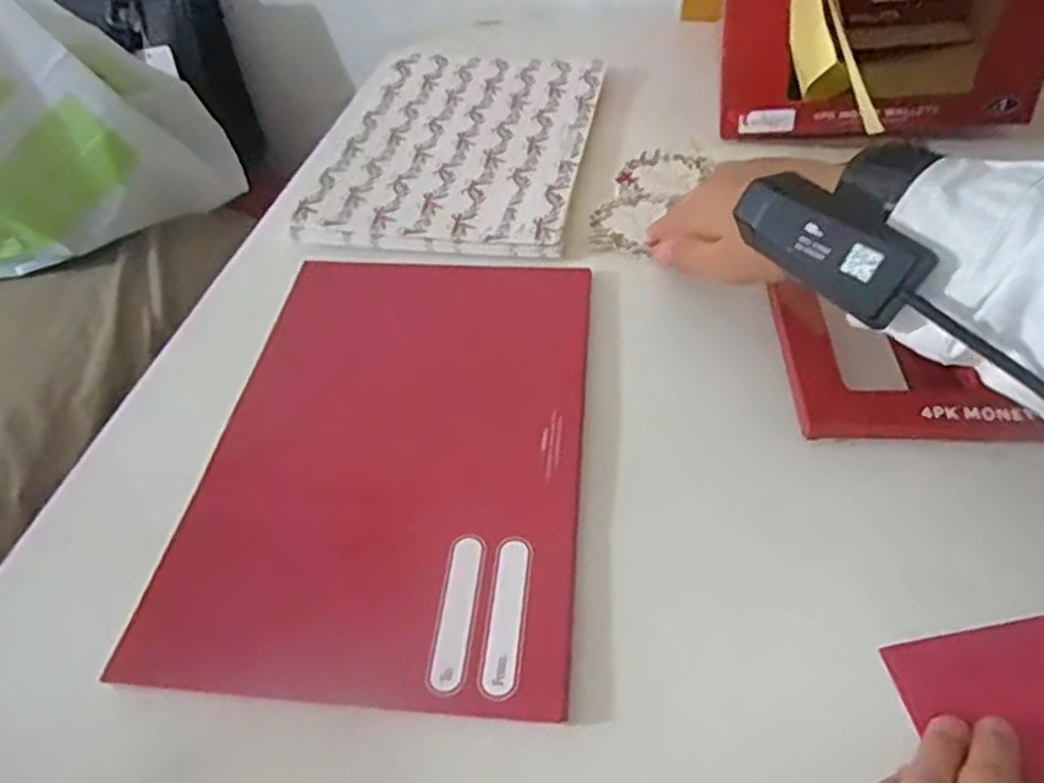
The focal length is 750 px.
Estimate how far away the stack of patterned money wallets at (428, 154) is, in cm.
55.3
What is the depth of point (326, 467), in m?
0.360
